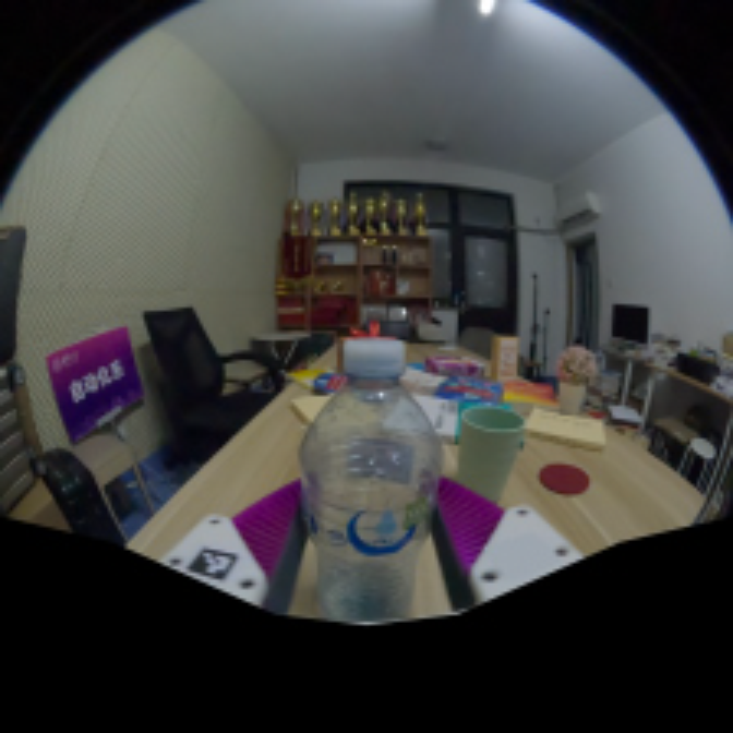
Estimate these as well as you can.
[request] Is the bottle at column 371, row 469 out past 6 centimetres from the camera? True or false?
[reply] True
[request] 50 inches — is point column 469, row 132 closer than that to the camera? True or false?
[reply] False
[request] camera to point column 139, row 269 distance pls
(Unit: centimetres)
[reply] 113.1 centimetres
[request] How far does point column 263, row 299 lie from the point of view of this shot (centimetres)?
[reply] 296.7 centimetres
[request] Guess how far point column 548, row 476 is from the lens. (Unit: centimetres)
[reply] 34.3 centimetres
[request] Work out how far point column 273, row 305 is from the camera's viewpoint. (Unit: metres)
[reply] 3.275 metres
